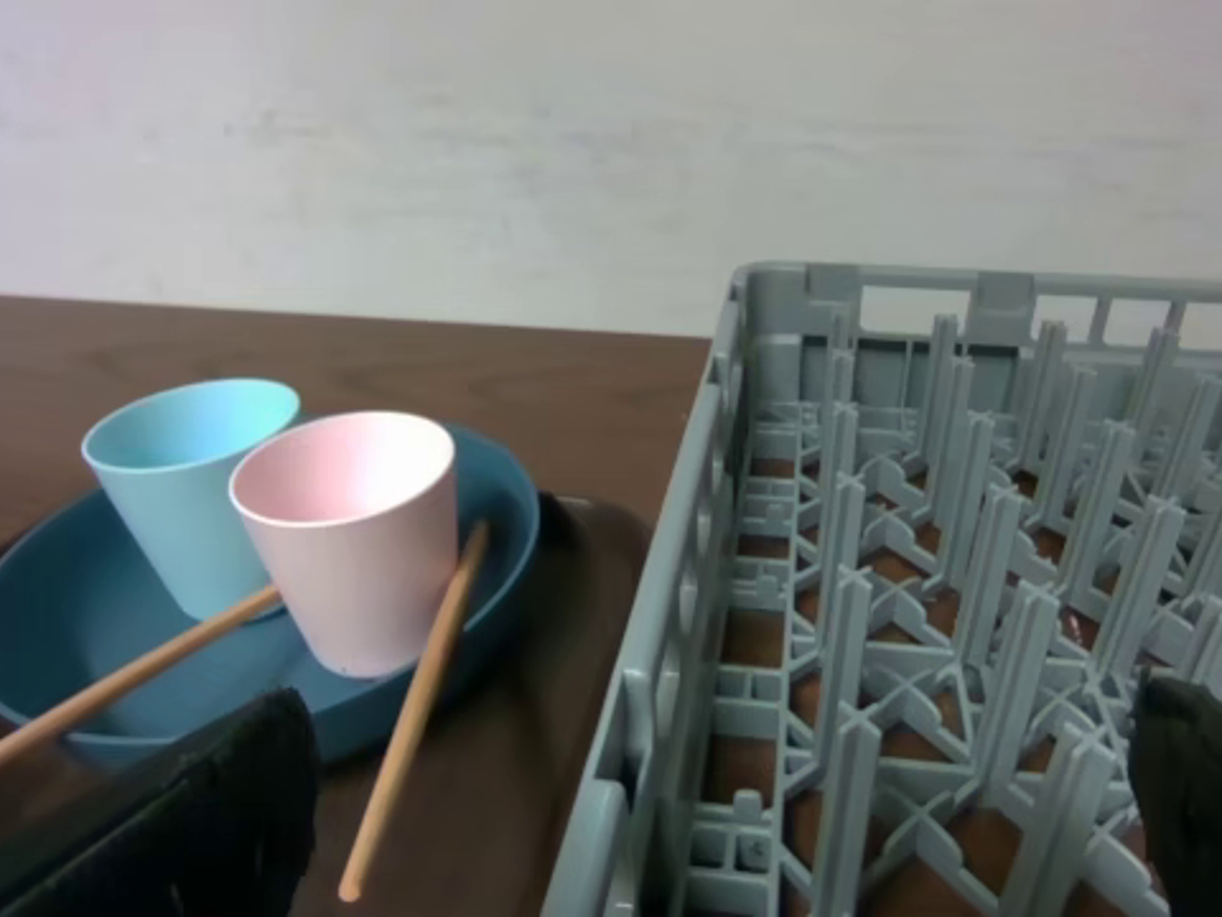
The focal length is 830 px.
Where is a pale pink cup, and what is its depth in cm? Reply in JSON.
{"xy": [347, 485], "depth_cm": 32.9}
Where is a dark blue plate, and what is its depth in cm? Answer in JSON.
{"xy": [70, 612], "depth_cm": 32.1}
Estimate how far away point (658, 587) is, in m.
0.224
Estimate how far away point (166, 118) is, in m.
0.601
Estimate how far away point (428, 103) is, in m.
0.569
